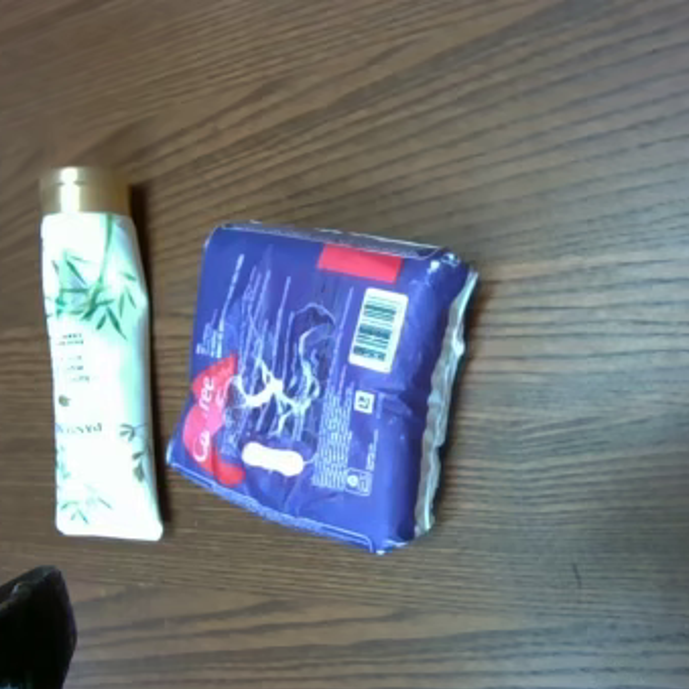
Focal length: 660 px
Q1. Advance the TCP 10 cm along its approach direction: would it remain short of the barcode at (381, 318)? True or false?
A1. true

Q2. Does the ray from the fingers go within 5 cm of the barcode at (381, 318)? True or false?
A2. true

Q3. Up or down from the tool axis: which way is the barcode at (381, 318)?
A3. down

